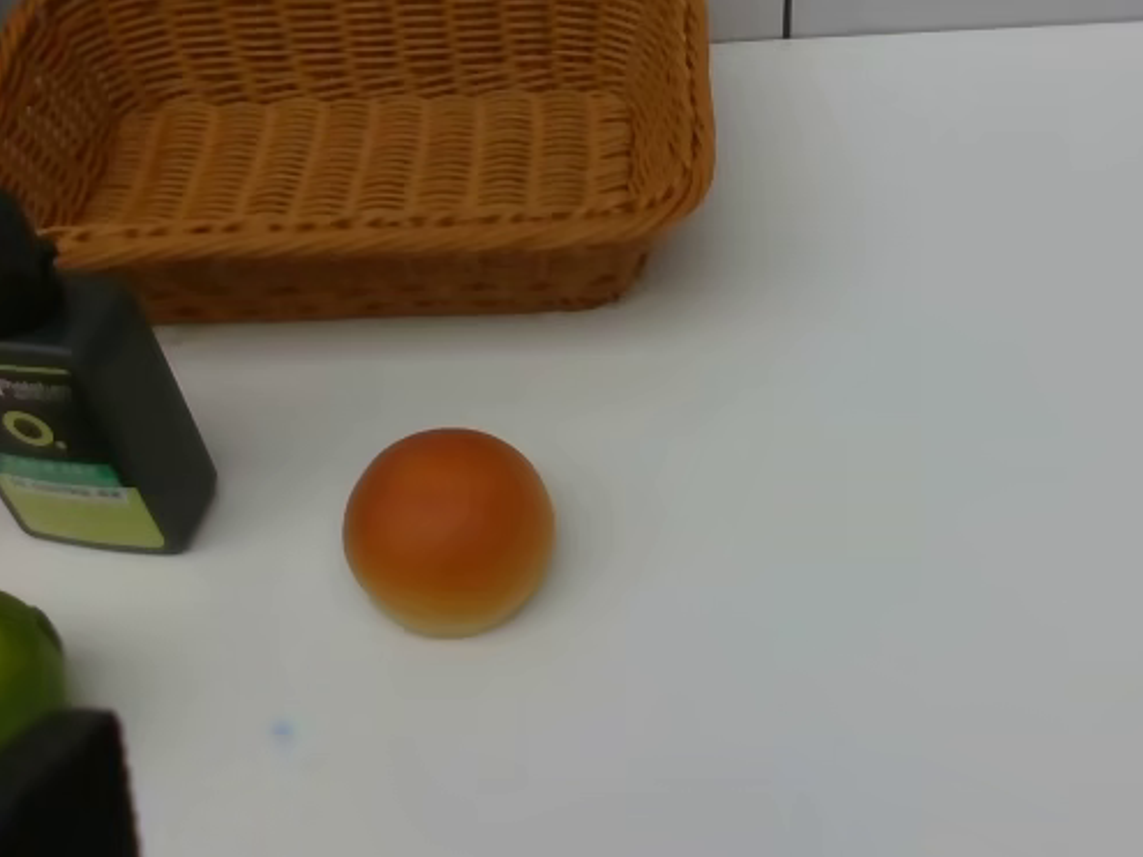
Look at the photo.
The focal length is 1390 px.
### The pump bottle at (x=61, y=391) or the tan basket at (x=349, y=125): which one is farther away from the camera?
The tan basket

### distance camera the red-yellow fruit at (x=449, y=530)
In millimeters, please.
418 millimeters

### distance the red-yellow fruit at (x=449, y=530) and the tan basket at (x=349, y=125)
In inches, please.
11.0 inches

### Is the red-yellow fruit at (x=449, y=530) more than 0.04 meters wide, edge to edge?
Yes

